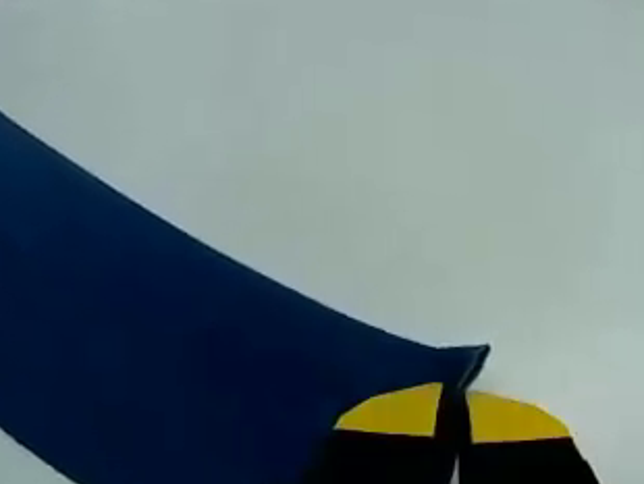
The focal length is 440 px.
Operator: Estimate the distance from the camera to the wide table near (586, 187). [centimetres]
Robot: 17.8 cm
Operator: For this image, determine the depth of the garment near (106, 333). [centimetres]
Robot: 14.5 cm
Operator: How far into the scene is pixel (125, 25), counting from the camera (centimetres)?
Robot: 28.0 cm
